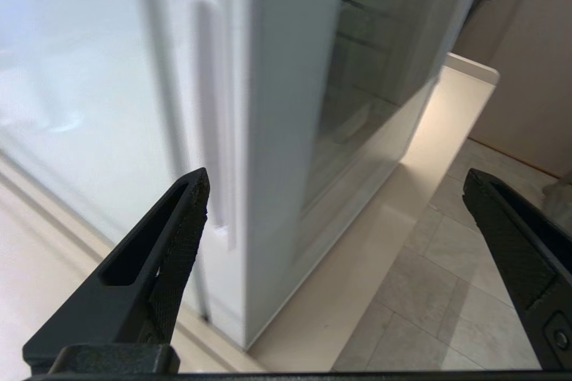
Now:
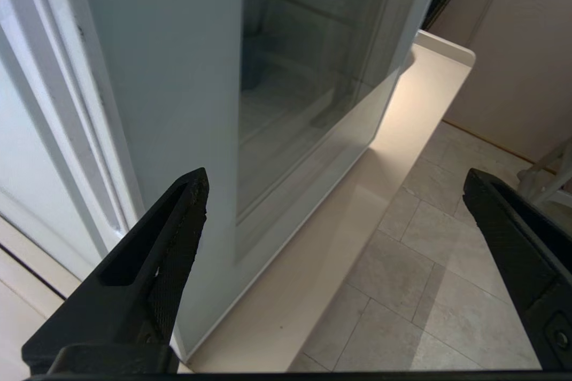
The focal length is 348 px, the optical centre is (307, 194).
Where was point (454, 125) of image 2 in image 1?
[479, 142]
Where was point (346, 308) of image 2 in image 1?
[370, 322]
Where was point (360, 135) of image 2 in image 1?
[392, 152]
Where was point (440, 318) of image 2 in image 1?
[465, 334]
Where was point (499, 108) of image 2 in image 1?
[521, 123]
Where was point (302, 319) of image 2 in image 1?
[344, 322]
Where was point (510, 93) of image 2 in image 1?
[533, 108]
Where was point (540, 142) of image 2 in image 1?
[565, 157]
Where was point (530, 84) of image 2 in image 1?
[554, 99]
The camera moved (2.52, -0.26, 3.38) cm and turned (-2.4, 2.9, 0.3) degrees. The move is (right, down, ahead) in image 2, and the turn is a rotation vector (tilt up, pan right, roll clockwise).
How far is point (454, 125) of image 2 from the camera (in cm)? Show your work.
Same point in image 1: (479, 142)
Lens distortion: small
Corrected for the turn = (479, 142) rotated by (2.4, -2.9, -0.3) degrees = (458, 128)
Shift in x = 458 − 454 = 4 px, too small to triangulate
Depth by eye ≈ 210.3 cm
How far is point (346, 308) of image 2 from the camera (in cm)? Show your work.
Same point in image 1: (370, 322)
Lens distortion: small
Corrected for the turn = (370, 322) rotated by (2.4, -2.9, -0.3) degrees = (352, 304)
Shift in x = 352 − 346 = 6 px, too small to triangulate
Depth by eye ≈ 125.1 cm
